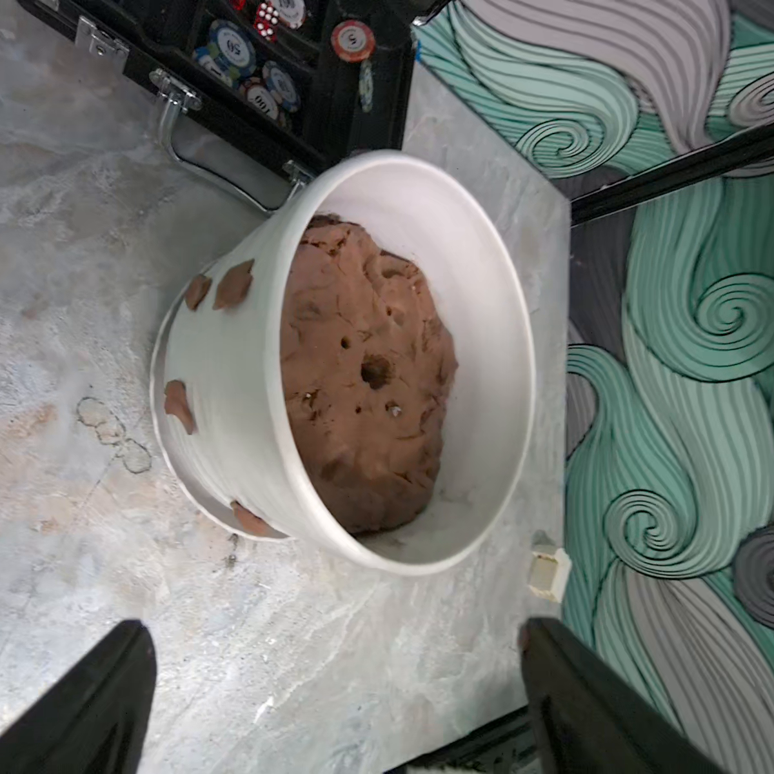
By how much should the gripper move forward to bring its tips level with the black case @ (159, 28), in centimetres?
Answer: Approx. 32.2 cm
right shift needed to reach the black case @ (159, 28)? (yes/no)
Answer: No
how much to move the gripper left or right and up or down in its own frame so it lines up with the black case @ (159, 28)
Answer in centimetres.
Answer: 12.8 cm left / 16.6 cm up
